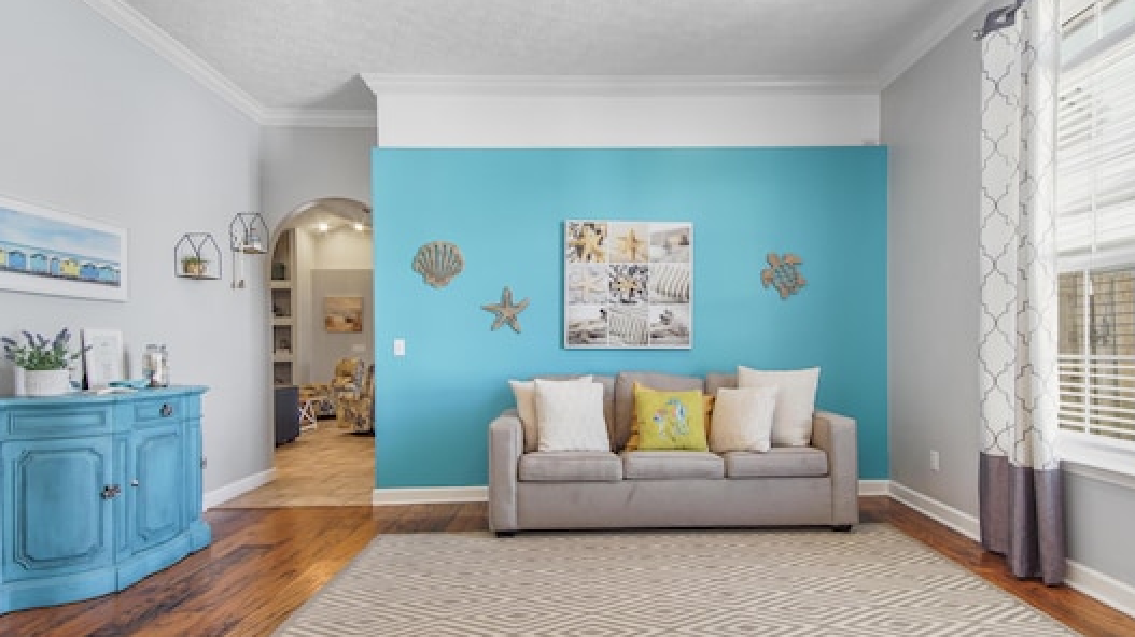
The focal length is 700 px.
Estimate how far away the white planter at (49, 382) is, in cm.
304.5
